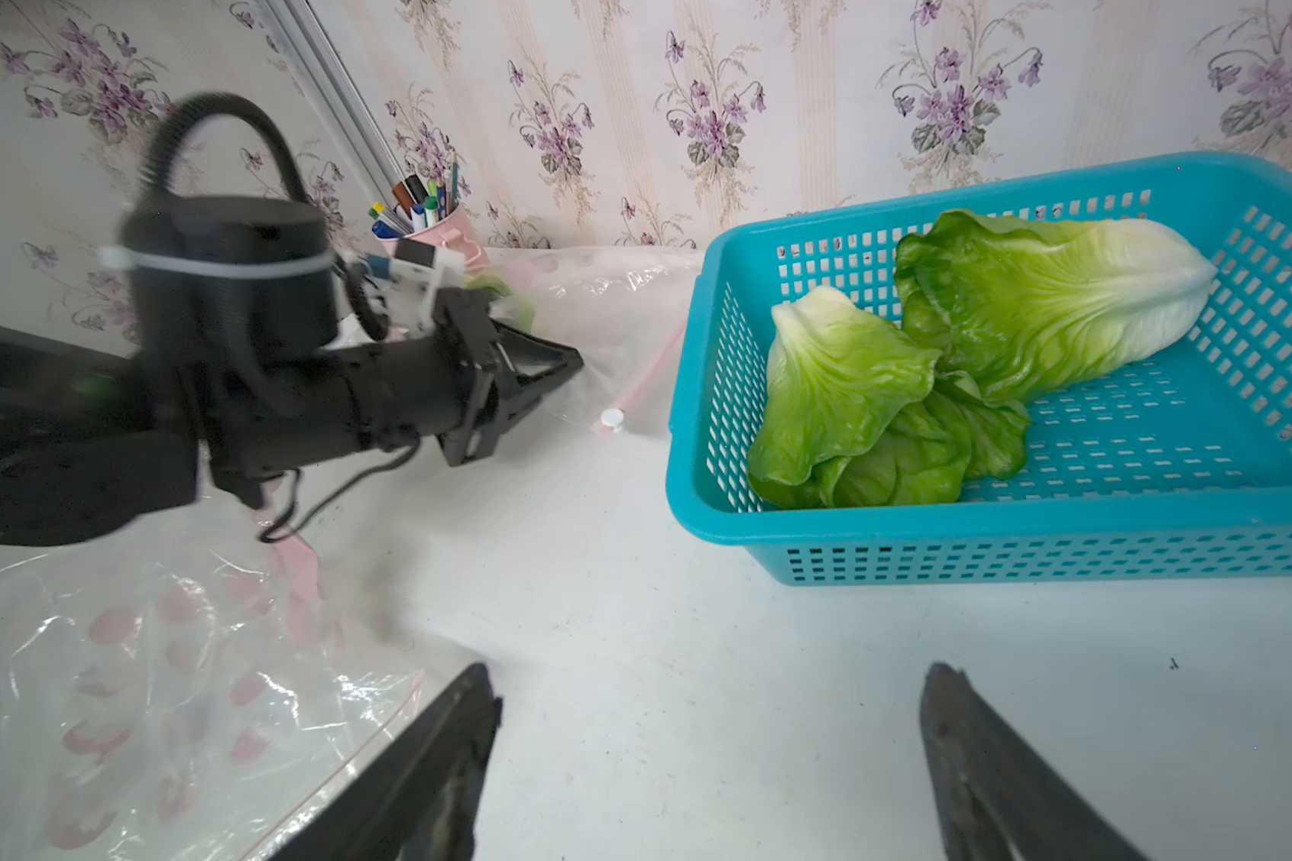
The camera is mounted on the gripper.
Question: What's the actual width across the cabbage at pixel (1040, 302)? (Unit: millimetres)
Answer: It measures about 99 mm.

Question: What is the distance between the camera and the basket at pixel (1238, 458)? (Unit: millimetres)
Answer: Depth: 292 mm.

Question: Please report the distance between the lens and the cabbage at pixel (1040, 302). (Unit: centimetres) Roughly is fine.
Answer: It's about 31 cm away.

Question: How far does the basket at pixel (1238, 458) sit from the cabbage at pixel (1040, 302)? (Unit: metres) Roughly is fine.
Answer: Around 0.13 m, point to point.

